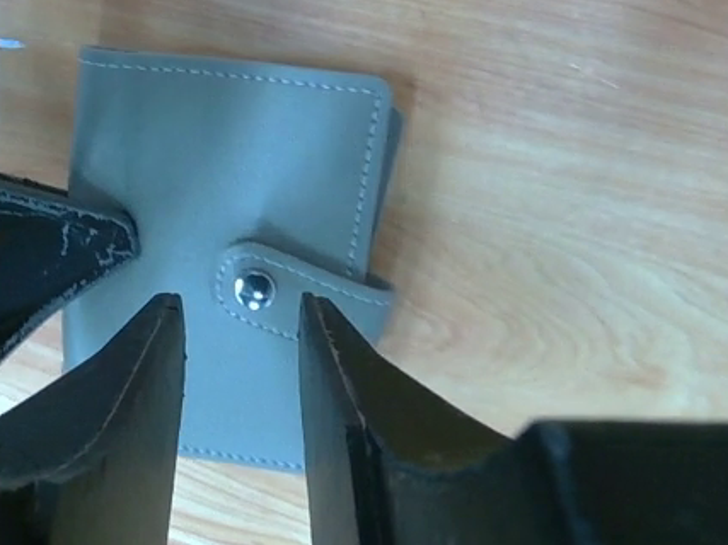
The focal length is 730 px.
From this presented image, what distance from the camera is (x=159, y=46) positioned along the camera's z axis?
17.6 centimetres

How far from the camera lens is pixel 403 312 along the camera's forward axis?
195 mm

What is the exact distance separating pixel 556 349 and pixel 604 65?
70mm

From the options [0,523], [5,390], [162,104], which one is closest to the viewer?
[0,523]

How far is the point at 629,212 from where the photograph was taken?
0.592ft

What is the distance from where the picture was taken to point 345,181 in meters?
0.173

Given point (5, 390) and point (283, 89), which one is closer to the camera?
point (283, 89)

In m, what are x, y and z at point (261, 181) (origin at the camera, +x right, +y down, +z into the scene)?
(-0.025, -0.022, 0.172)

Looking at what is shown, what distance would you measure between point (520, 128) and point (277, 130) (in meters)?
0.056

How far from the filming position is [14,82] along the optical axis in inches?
7.18

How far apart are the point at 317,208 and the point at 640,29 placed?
8.0cm

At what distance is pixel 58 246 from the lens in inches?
6.34

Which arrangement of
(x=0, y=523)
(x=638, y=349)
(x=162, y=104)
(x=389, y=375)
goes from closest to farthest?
(x=0, y=523) → (x=389, y=375) → (x=162, y=104) → (x=638, y=349)

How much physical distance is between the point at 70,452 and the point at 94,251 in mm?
108

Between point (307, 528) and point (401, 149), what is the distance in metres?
0.118

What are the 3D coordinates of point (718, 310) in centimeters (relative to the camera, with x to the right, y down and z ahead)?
(8.1, 0.8, 18.7)

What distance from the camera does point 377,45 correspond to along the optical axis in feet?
0.563

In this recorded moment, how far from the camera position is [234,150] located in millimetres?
170

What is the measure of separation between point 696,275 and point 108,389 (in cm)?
14.4

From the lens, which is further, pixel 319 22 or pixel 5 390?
pixel 5 390

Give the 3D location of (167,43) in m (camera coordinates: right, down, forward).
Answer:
(-0.049, -0.058, 0.176)

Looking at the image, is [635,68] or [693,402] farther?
[693,402]

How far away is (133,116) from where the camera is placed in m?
0.166
